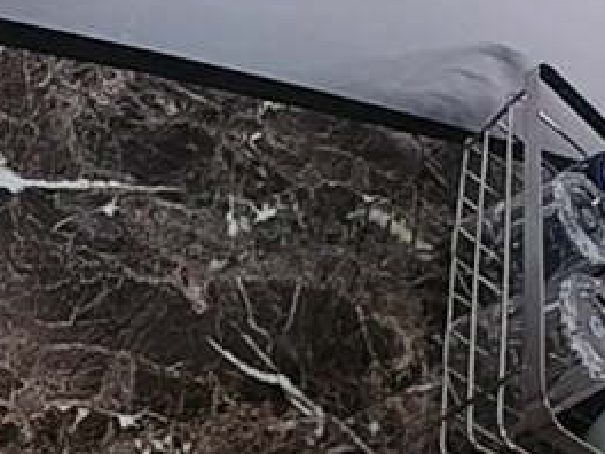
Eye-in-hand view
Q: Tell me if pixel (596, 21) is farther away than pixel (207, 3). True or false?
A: true
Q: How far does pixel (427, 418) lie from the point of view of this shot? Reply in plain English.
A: It's about 47.4 cm away.
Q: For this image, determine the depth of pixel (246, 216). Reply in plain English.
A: Somewhere near 46.1 cm.
